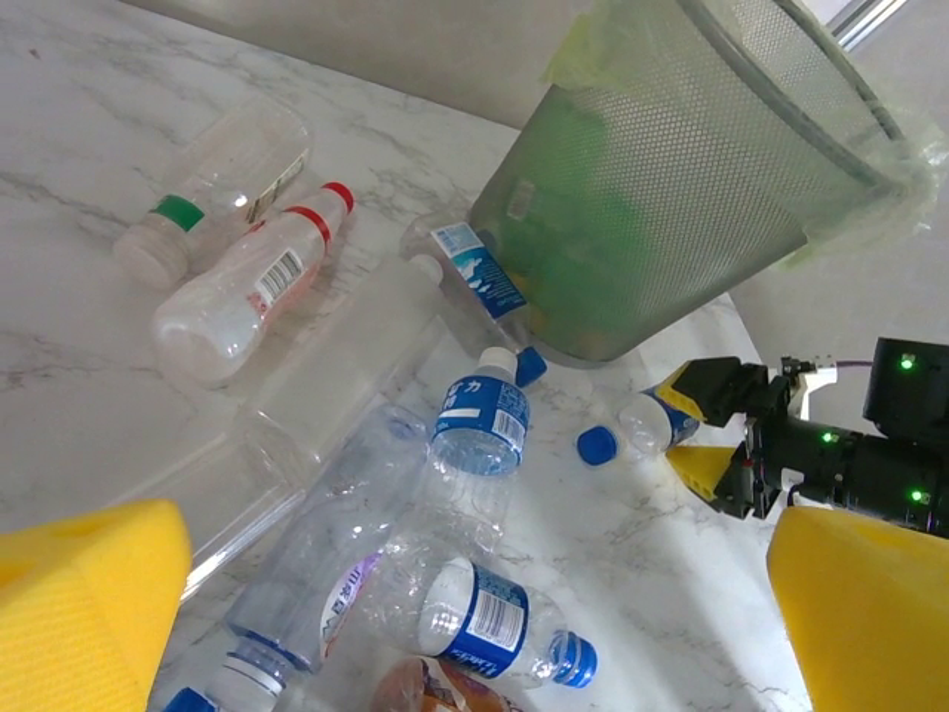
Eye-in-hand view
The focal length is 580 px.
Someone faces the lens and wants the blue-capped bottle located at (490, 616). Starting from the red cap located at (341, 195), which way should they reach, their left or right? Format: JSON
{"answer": "left"}
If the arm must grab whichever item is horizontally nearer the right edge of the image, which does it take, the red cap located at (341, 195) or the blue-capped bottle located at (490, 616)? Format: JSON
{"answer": "the blue-capped bottle"}
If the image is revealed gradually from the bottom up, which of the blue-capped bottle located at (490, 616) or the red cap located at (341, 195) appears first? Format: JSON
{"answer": "the blue-capped bottle"}
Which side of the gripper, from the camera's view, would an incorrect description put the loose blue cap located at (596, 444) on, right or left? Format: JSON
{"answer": "left"}
